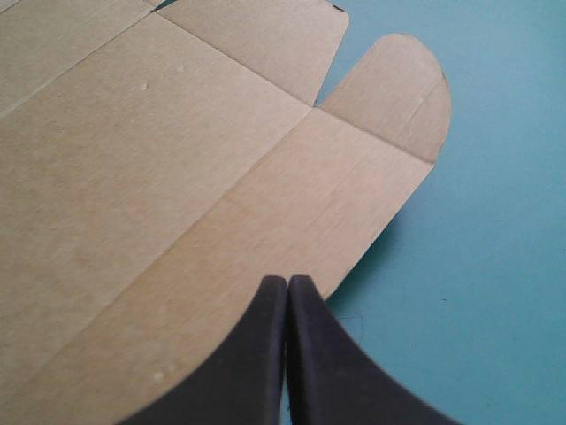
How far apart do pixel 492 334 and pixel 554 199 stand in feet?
0.450

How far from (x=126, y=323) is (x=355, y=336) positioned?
13.5 cm

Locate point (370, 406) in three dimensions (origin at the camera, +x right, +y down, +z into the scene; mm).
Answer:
(13, 31, 63)

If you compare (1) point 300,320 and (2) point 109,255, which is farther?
(2) point 109,255

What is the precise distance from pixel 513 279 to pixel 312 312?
25.4 centimetres

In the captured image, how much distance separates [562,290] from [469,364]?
9.1cm

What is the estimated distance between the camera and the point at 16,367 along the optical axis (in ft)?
0.784

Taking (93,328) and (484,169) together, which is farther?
(484,169)

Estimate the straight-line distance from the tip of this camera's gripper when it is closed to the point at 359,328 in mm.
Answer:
163

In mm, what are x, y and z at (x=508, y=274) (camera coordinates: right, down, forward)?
(154, 56, 301)

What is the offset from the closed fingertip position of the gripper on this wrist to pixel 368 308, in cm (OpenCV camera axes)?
(5.4, 4.2, 15.7)

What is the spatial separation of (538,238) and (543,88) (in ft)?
0.627

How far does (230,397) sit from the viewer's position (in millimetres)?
65

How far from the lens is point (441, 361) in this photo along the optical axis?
26.1 centimetres

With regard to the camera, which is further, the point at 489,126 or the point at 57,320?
the point at 489,126

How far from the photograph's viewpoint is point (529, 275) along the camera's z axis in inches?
11.86

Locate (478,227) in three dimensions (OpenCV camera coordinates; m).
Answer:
(0.145, 0.027, 0.324)

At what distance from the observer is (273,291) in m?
0.106

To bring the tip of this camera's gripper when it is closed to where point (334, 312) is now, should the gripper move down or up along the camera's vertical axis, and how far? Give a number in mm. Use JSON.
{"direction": "down", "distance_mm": 44}

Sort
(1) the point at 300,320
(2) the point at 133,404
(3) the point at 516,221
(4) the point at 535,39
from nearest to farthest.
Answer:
(1) the point at 300,320, (2) the point at 133,404, (3) the point at 516,221, (4) the point at 535,39

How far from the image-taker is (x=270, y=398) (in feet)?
0.215

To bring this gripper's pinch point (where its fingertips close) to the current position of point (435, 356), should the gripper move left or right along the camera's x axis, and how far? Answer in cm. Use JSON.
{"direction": "right", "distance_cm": 9.0}

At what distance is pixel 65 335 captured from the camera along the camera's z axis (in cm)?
24.9

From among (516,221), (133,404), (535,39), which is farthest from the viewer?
(535,39)

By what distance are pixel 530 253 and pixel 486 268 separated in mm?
37

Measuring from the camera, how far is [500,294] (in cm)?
29.1

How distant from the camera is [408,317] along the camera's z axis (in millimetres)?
277
